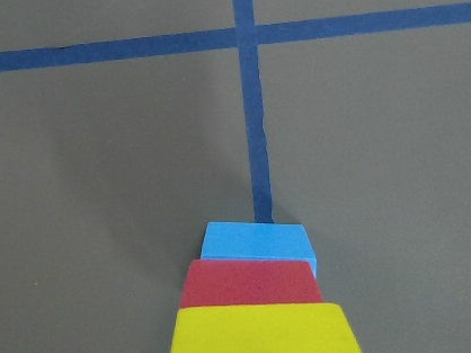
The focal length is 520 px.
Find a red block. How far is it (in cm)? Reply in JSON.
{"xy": [215, 281], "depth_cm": 19.5}
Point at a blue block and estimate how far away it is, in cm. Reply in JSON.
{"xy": [228, 239], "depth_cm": 24.7}
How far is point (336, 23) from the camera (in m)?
0.267
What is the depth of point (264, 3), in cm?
26.7
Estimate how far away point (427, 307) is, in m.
0.275
